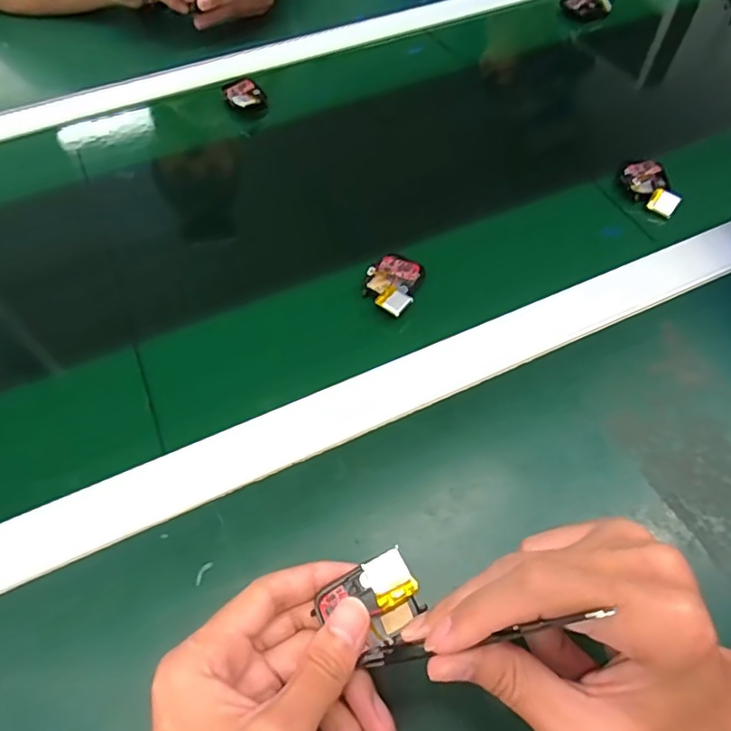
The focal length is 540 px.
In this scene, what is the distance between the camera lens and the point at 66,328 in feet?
2.72

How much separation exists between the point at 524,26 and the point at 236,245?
76.6 centimetres

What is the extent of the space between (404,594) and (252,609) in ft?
0.22

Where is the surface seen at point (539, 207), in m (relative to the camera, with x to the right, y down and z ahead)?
(0.159, -0.145, 0.491)

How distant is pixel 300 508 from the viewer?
32.1 cm

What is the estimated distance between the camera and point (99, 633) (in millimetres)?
285

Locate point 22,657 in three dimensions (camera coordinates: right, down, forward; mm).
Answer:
(-179, 153, 280)

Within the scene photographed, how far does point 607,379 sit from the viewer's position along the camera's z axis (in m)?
0.36

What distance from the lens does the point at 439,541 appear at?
310mm

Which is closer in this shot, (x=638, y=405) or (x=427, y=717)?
(x=427, y=717)

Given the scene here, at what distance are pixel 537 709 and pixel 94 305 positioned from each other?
2.822 ft

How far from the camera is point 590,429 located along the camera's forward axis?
34.2 cm

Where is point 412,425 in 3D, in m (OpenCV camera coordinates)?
(0.030, 0.039, 0.345)

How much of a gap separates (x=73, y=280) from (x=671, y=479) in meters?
0.83

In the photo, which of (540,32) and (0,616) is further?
(540,32)

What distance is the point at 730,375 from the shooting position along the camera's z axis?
1.182ft

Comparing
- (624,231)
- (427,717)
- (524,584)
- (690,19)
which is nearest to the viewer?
(524,584)

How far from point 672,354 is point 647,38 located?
2.24m

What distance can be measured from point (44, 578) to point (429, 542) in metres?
0.22

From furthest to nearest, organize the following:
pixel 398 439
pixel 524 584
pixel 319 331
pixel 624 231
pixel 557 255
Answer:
pixel 319 331 → pixel 557 255 → pixel 624 231 → pixel 398 439 → pixel 524 584

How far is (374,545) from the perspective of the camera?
12.26 inches

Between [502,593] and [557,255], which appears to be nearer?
[502,593]

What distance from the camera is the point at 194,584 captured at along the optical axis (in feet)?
0.97
